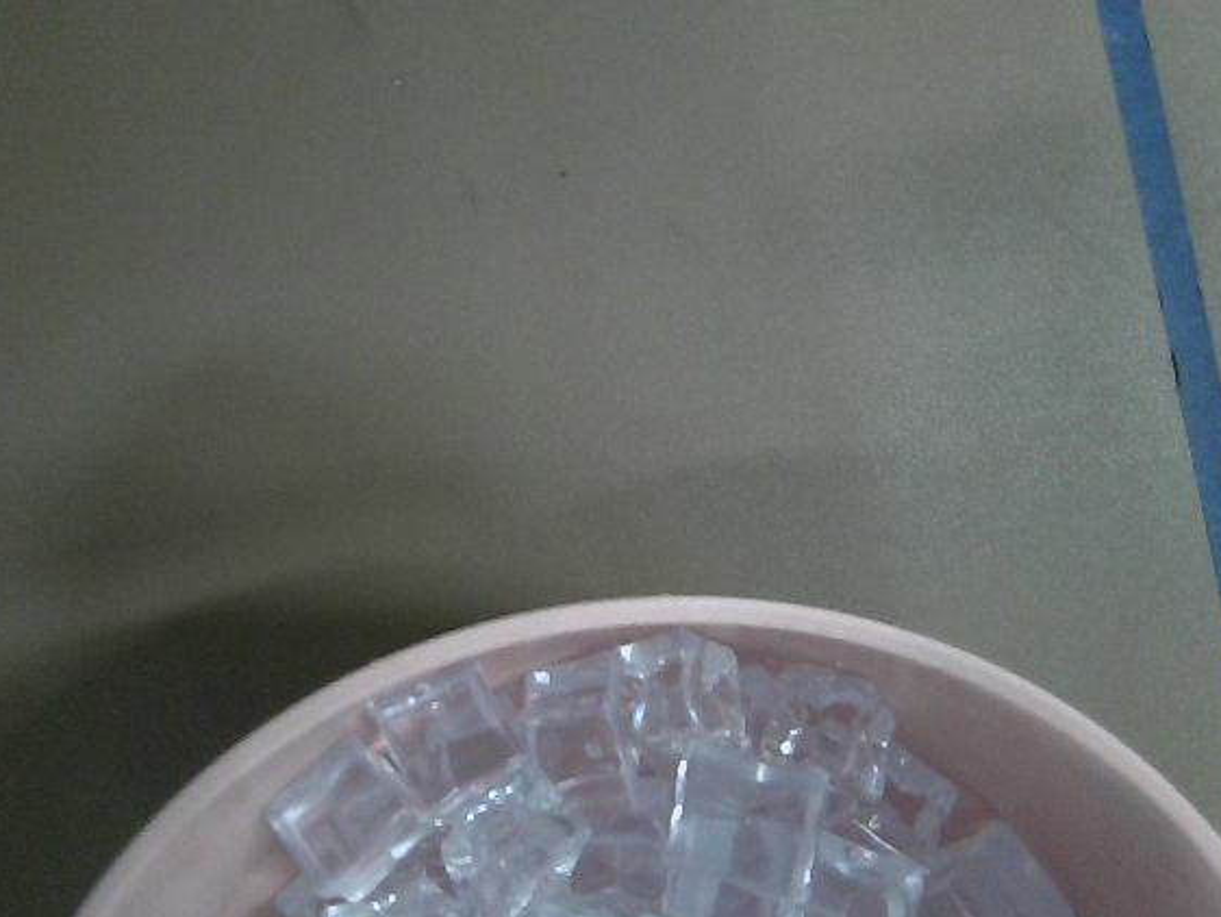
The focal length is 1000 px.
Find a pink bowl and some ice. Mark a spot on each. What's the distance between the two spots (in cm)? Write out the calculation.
Pink bowl: pixel (1152, 881), depth ~ 15.8 cm
Ice: pixel (346, 820), depth ~ 18.9 cm
Offset in the image plane ~ 13.4 cm
Depth offset = 18.9 - 15.8 = 3.1 cm
Straight-line distance = sqrt(offset in the image plane**2 + depth offset**2) = sqrt(13.4**2 + 3.1**2) = 13.8 cm
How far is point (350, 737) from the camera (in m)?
0.185
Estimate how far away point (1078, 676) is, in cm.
23.9
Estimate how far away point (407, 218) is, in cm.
23.2
